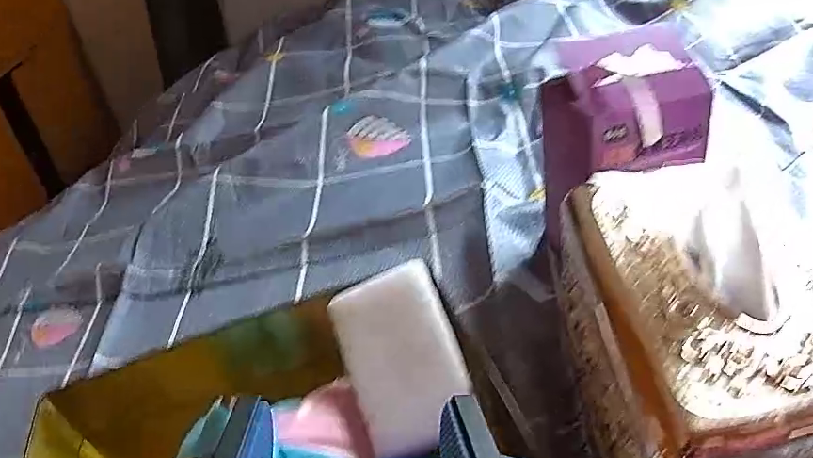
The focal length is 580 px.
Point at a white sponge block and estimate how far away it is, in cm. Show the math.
Location: (396, 339)
Endpoints: (351, 381), (458, 344)
Size in the image = √((458 - 351)² + (381 - 344)²) = 113 px
Physical size ≈ 5.9 cm
Depth = focal length · physical size / size in the image = 580 · 5.9 / 113 = 30.3 cm
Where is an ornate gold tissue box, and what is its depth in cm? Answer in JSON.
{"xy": [721, 420], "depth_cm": 16.1}
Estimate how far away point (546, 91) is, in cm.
33.9
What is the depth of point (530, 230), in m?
0.41
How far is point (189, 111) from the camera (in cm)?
83.5
